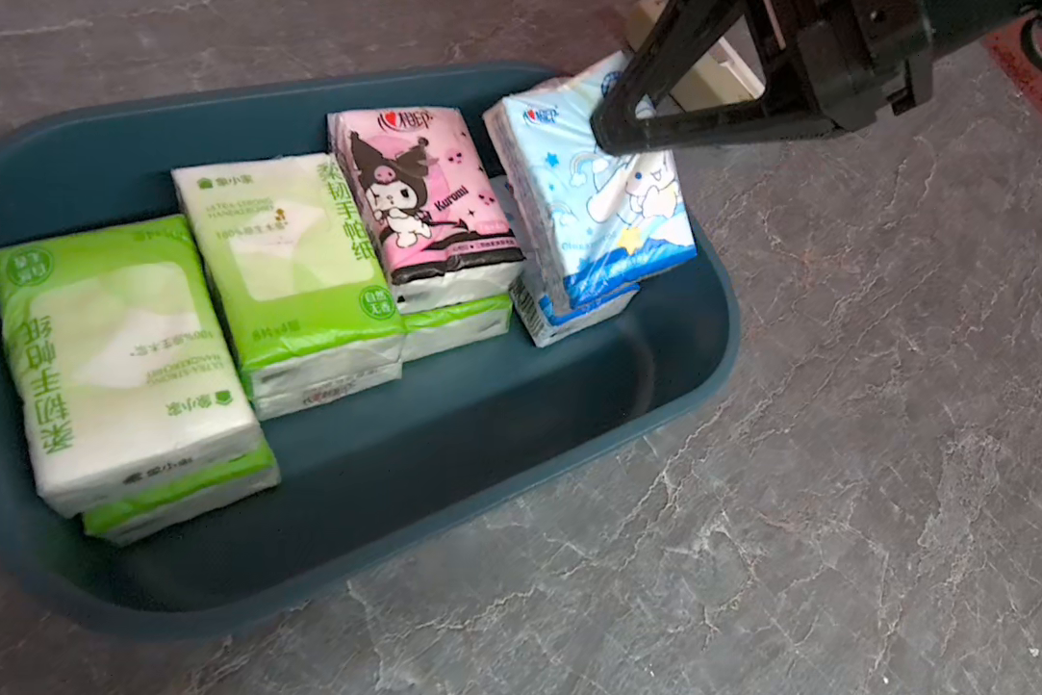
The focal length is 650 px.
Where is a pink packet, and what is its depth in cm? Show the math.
Position in the image: (405, 152)
Opposite edges: (388, 110), (470, 300)
Size in the image = √((470 - 388)² + (300 - 110)²) = 207 px
True size ≈ 7.7 cm
Distance from the camera = focal length · true size / size in the image = 650 · 7.7 / 207 = 24.2 cm
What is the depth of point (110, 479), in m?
0.18
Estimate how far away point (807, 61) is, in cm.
17.1
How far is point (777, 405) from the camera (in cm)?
33.6
